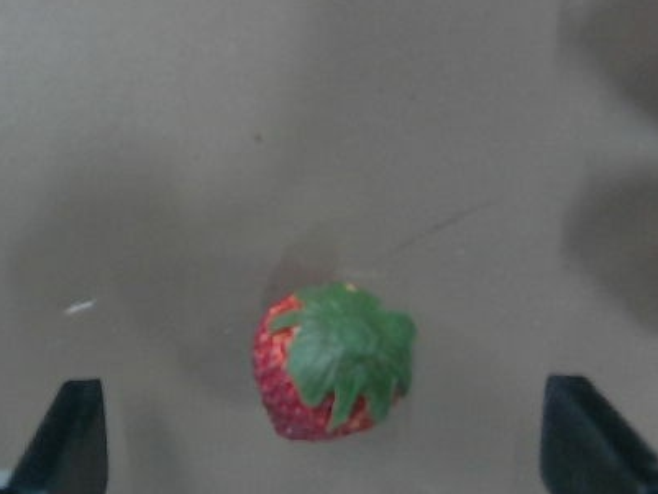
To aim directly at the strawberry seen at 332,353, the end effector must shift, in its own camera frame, up.
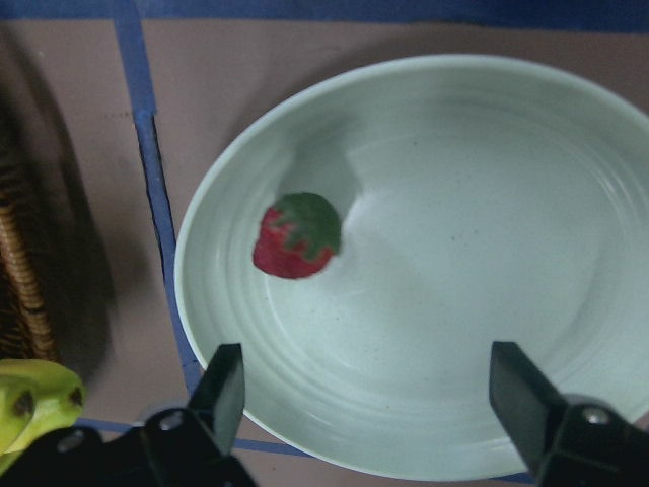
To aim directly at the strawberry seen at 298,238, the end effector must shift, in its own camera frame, up.
